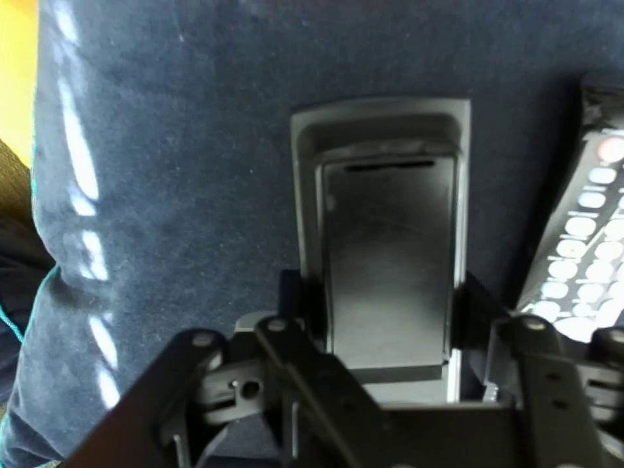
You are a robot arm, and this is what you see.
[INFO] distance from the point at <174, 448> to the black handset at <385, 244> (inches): 3.1
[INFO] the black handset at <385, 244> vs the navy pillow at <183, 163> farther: navy pillow
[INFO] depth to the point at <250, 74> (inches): 6.4
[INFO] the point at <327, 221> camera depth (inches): 5.4
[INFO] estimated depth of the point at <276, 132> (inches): 6.7
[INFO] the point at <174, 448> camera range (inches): 3.6
